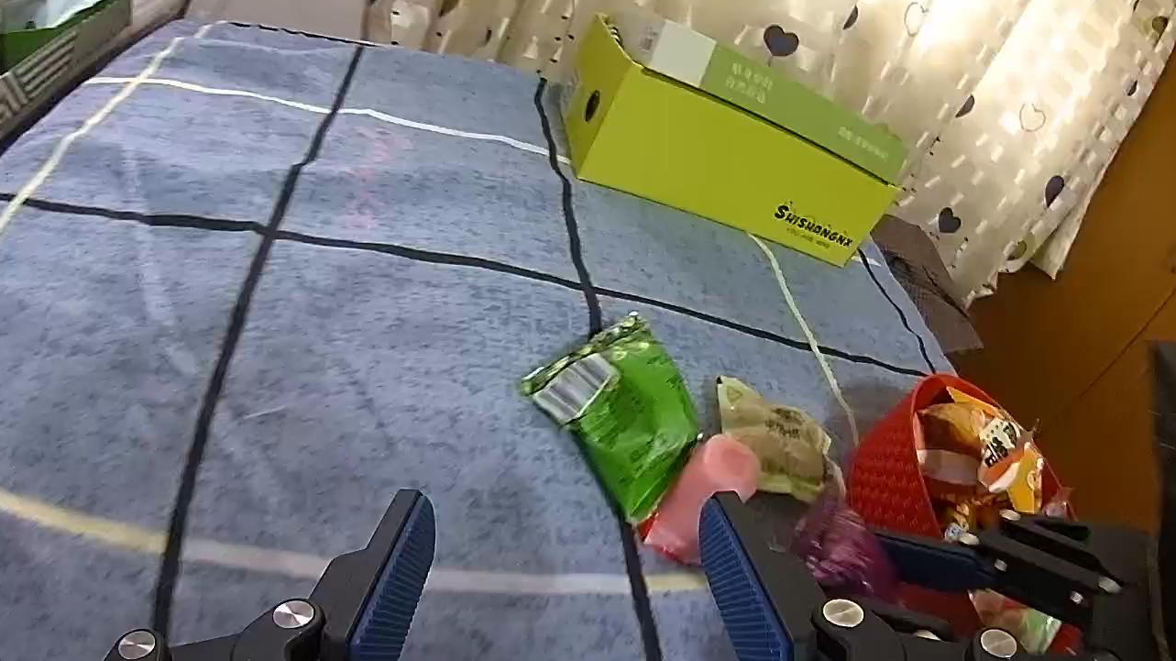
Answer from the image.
Depth-wise, of the pink snack seen at (720, 462) and the lime green box seen at (649, 135), the nearer is the pink snack.
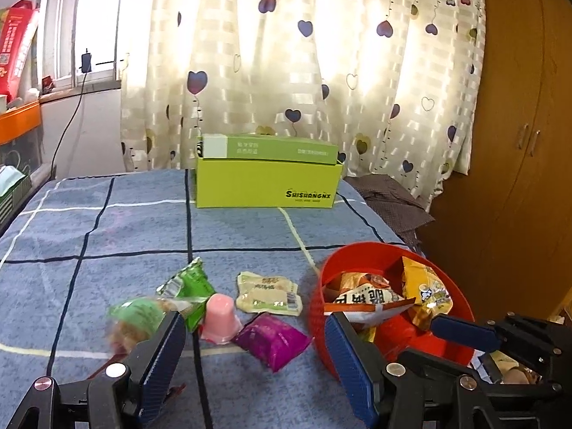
Depth-wise, of the red bowl seen at (381, 259) and the green packet seen at (190, 283), the nearer is the green packet.
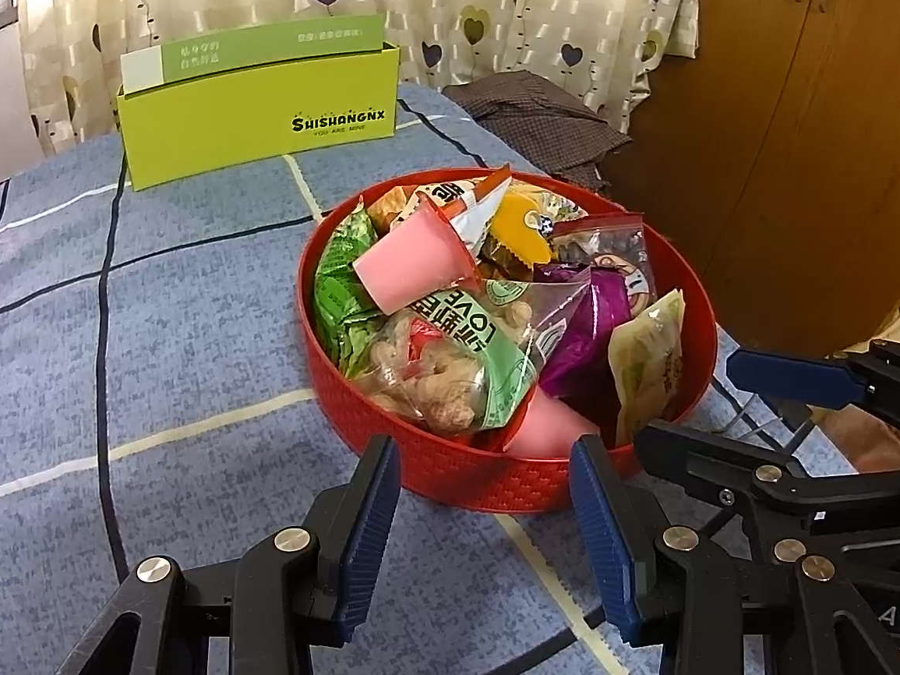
Depth-wise, of the red bowl seen at (451, 472) and the lime-green box seen at (278, 100), the nearer is the red bowl.
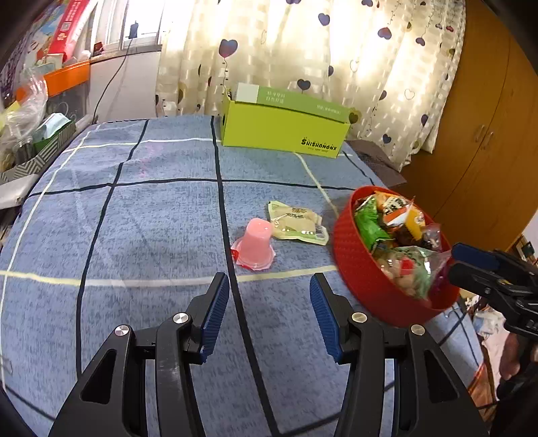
Depth-wise, of the lime-green box seen at (251, 123) and the pink jelly cup seen at (255, 251), the nearer is the pink jelly cup.
